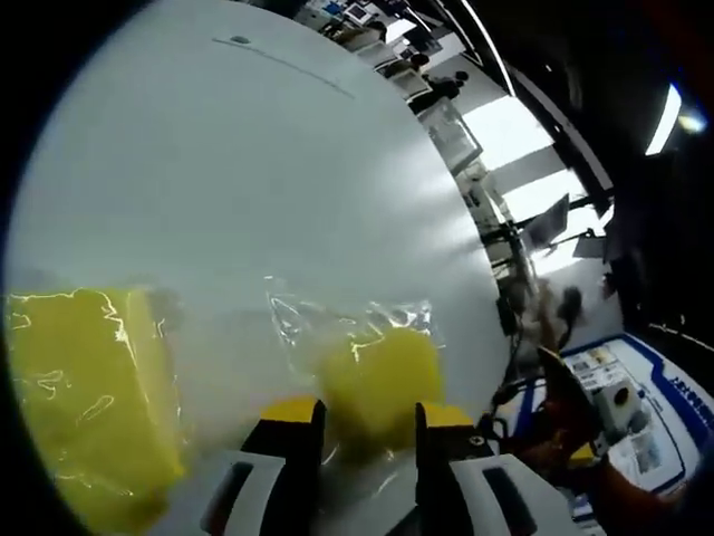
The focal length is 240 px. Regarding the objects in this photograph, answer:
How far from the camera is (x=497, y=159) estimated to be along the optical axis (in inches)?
118.04

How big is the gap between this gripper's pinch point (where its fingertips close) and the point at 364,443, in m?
0.052

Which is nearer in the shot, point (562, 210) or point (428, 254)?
point (428, 254)

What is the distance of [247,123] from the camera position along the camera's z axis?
0.135 m

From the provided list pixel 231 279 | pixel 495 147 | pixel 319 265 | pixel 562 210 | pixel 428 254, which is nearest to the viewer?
pixel 231 279

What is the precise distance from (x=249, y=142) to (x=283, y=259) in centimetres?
9.8

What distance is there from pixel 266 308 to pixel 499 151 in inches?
165.75

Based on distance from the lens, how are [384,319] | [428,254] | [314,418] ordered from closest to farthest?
[314,418]
[384,319]
[428,254]

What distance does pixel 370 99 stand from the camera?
13.86 inches

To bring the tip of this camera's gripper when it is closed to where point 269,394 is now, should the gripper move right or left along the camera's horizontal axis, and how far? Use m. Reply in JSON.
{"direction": "left", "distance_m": 0.048}

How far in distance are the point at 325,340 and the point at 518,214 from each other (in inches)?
147.99

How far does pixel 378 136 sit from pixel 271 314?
1.022ft

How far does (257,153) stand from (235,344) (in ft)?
0.430

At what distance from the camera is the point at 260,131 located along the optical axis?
14.3 cm

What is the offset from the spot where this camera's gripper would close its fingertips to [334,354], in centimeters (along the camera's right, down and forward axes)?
(-1.9, -0.9, 1.5)

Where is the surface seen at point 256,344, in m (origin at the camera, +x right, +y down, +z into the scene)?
(-0.057, 0.029, 0.107)

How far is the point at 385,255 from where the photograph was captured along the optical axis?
8.51 inches

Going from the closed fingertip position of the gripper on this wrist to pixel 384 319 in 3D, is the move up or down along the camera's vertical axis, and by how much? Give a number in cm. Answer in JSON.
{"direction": "up", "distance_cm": 2.5}

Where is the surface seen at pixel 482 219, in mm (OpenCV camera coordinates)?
(886, -528, 1637)

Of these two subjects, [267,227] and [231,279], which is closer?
[231,279]

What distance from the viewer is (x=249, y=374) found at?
0.100 m

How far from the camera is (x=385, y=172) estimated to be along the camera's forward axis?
0.276m

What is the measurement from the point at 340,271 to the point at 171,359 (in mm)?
124

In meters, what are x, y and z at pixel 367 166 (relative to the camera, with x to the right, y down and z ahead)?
(-0.001, -0.137, 0.245)

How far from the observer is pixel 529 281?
57.4 cm

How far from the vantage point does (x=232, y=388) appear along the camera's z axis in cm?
9.1

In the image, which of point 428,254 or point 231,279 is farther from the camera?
point 428,254
